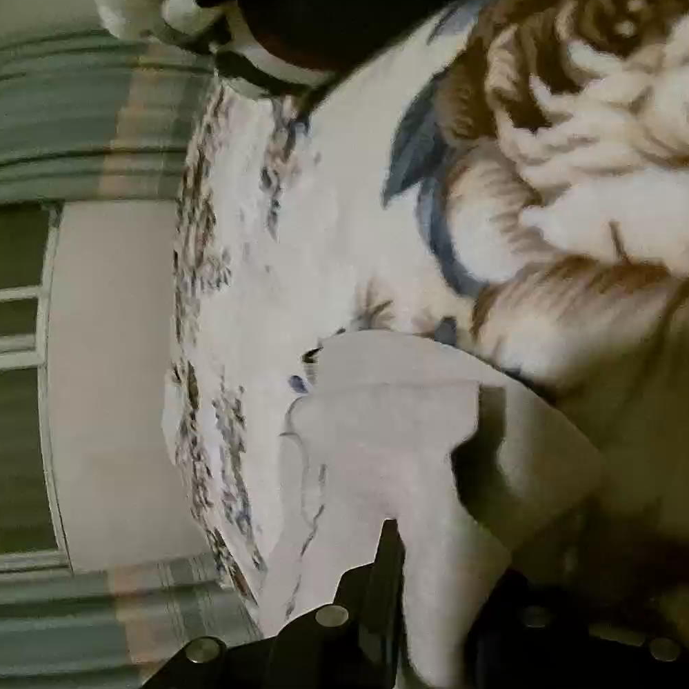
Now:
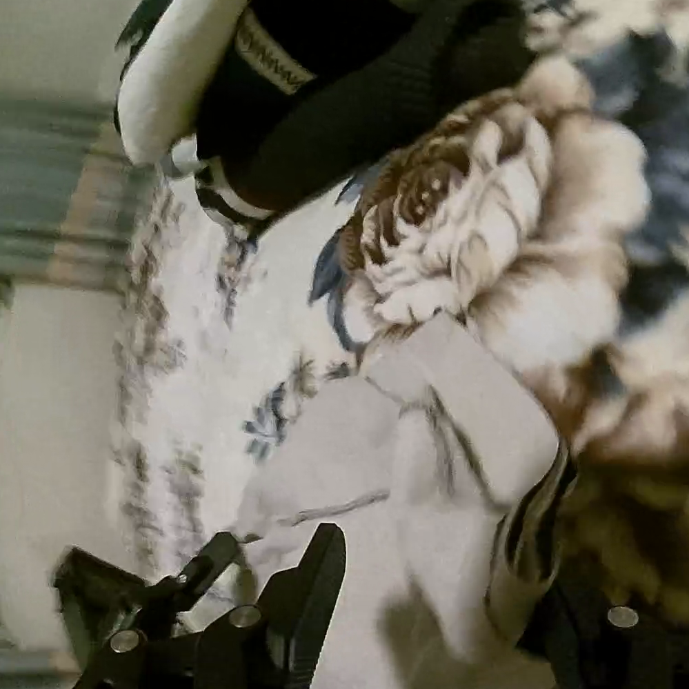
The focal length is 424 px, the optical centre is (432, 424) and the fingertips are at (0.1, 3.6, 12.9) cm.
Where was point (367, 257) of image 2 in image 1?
[501, 115]
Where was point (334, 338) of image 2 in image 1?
[432, 268]
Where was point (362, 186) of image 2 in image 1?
[478, 7]
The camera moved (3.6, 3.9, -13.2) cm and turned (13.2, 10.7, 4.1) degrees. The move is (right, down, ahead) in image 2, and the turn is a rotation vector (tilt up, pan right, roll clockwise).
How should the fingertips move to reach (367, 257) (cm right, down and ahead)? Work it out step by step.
In image 1: (501, 115)
Lens distortion: too large to triangulate
Estimated depth ≈ 26.2 cm
Right of the camera ≈ -4.3 cm
Down from the camera ≈ -11.0 cm
Offset = (right, down, depth) - fingertips = (-4.3, -11.0, 26.2) - (0.1, 3.6, 12.9) = (-4.4, -14.6, 13.3) cm
Would the fingertips close on that exact spot? no
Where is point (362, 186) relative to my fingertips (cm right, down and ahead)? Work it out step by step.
In image 1: (478, 7)
Lens distortion: too large to triangulate
Estimated depth ≈ 26.9 cm
Right of the camera ≈ -5.0 cm
Down from the camera ≈ -17.3 cm
Offset = (right, down, depth) - fingertips = (-5.0, -17.3, 26.9) - (0.1, 3.6, 12.9) = (-5.1, -20.9, 14.0) cm
Would the fingertips close on that exact spot? no
